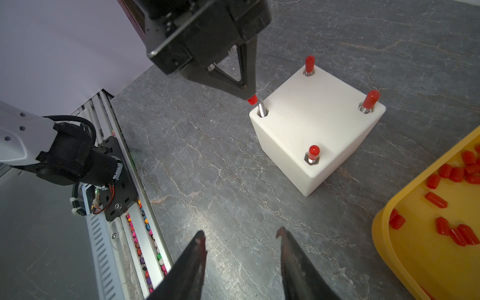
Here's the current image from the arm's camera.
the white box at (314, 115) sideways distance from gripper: Right 8.2 cm.
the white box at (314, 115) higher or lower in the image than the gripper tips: Higher.
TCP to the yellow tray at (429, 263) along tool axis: 5.8 cm.
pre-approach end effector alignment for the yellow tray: Right 21.9 cm / down 11.6 cm.
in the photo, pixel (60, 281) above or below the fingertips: Below.
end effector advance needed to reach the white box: 12.6 cm.
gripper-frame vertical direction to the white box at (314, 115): Up.
